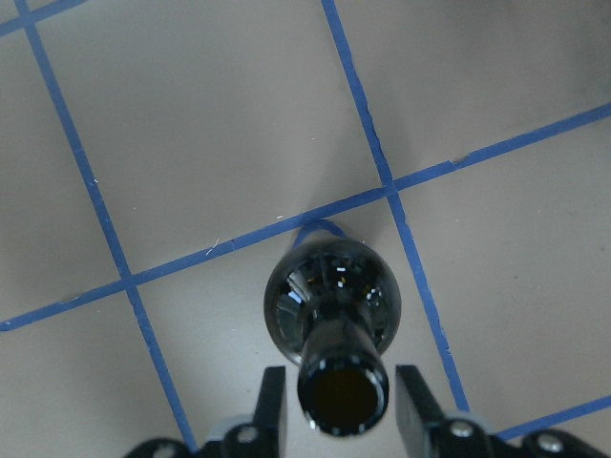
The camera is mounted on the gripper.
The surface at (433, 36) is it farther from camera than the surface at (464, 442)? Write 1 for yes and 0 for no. 1
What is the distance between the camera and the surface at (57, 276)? 389mm
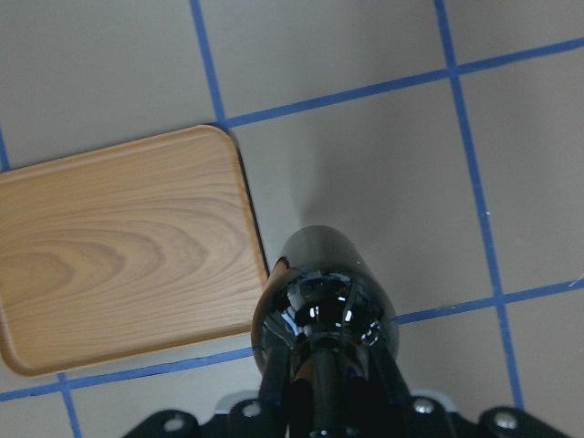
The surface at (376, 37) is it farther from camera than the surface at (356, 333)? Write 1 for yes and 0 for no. 1
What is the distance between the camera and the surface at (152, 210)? 450mm
